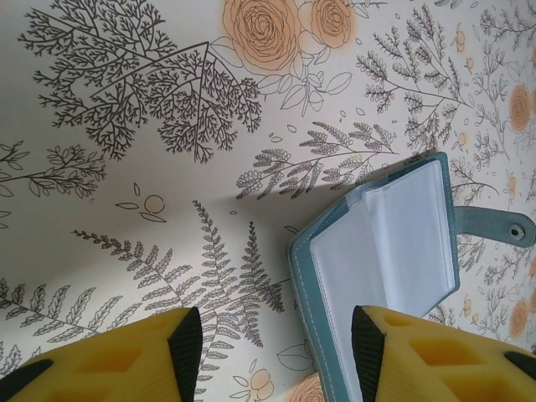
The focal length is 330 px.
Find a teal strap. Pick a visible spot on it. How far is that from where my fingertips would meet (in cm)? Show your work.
Where the fingertips would meet: pixel (277, 320), depth ~ 9.4 cm
Teal strap: pixel (511, 228), depth ~ 19.0 cm
Forward = object depth - fingertip depth = 19.0 - 9.4 = 9.6 cm
Right of the fingertips ~ 13.9 cm
Down from the fingertips ~ -1.9 cm
Straight-line distance = sqrt(forward**2 + right**2 + down**2) = sqrt(9.6**2 + 13.9**2 + (-1.9)**2) = 17.0 cm
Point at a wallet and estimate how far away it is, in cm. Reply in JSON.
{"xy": [380, 249], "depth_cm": 18.3}
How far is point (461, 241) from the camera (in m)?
0.248
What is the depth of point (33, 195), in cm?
10.4
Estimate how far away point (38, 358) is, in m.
0.063
